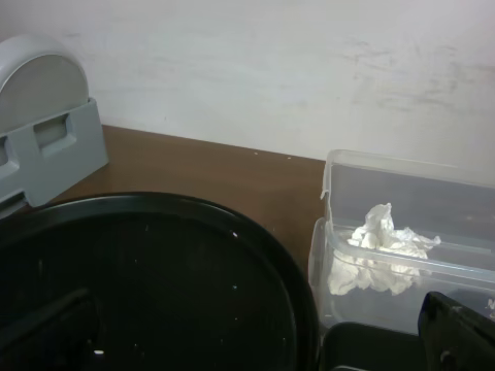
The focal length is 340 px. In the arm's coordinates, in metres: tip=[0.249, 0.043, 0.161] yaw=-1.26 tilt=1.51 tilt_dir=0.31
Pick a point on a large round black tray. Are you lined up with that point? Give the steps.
Large round black tray: pixel (136, 269)
Going straight down, the gripper lands: below the picture
Error right in the picture ≈ -0.111 m
Error up in the picture ≈ 0.189 m
Picture right, in the arm's axes = (cos(yaw), sin(yaw)) = (cos(-1.26), sin(-1.26)) = (0.306, -0.952)
Picture up, in the arm's axes = (-sin(yaw), cos(yaw)) = (0.952, 0.306)
Move = error right × picture right + error up × picture up = -0.111 × (0.306, -0.952) + 0.189 × (0.952, 0.306) = (0.146, 0.164) m
Target = tip + move = (0.249, 0.043) + (0.146, 0.164) = (0.395, 0.207) m
Distance to move = √(0.146² + 0.164²) = 0.220 m
Lined up (within 0.02 m)? 0.220 ≥ 0.02, so no
